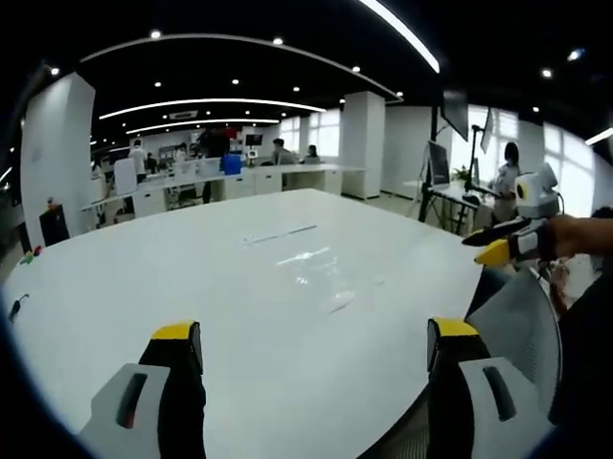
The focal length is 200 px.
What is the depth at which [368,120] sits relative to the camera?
4152mm

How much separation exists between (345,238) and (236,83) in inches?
188.52

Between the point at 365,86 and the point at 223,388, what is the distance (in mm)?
5355

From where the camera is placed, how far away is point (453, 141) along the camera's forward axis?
11.231 feet

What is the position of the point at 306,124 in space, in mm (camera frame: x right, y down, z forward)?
(-200, -3408, 5973)

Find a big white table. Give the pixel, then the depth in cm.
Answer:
(239, 307), 35.1 cm

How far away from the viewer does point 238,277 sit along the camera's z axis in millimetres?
440

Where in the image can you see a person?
(505,182)

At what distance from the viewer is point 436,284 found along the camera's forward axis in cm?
41.7

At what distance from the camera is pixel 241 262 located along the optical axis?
504 mm

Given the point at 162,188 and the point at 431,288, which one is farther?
the point at 162,188

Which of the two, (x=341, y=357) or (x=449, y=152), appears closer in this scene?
(x=341, y=357)

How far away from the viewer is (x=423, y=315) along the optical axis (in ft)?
1.081

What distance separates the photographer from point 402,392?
18.9cm

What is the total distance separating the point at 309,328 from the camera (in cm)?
31.5

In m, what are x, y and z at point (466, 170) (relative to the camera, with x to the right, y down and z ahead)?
(2.717, -1.038, 2.690)

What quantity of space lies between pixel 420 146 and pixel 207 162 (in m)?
4.640

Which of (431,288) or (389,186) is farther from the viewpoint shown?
(389,186)

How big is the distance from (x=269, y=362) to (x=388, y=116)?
5.916m
